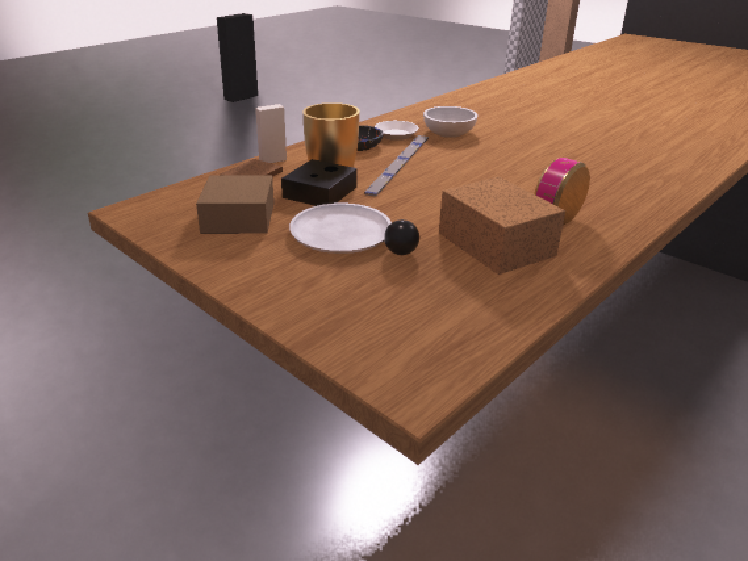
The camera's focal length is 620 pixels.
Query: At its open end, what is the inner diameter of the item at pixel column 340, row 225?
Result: ~12.3 centimetres
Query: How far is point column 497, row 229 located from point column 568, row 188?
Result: ~14.8 centimetres
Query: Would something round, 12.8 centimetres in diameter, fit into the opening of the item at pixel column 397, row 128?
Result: no
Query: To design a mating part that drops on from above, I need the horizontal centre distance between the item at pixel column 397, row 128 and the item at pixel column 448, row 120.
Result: ~9.8 centimetres
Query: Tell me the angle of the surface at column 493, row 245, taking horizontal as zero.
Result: ~90 degrees
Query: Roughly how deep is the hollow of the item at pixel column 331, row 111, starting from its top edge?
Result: ~8.4 centimetres
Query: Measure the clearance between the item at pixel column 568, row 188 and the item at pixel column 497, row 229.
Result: ~2.4 centimetres
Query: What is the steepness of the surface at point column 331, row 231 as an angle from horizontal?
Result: ~0 degrees
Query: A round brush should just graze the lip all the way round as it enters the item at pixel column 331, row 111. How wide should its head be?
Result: ~8.0 centimetres
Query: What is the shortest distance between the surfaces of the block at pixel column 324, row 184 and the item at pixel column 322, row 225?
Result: ~0.7 centimetres
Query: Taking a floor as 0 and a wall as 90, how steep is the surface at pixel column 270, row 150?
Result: ~90 degrees
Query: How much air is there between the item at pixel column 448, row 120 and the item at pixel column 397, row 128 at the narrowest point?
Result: ~1.4 centimetres
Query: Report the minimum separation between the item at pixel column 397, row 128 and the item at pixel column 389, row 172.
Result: ~0.8 centimetres
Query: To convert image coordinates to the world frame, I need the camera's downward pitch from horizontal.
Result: ~33 degrees
